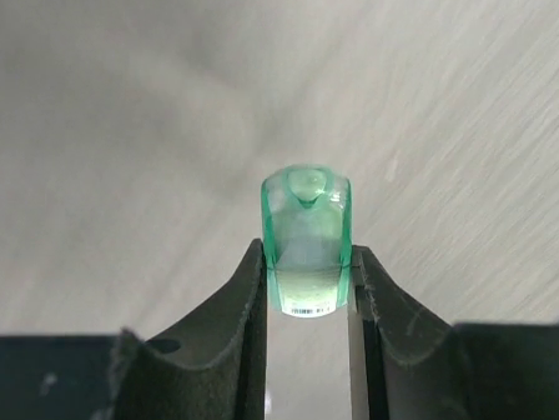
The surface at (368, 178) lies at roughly 21.9 centimetres from the camera.
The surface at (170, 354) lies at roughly 7.1 centimetres from the camera.
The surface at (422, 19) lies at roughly 17.8 centimetres from the camera.
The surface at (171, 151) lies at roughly 20.2 centimetres from the camera.
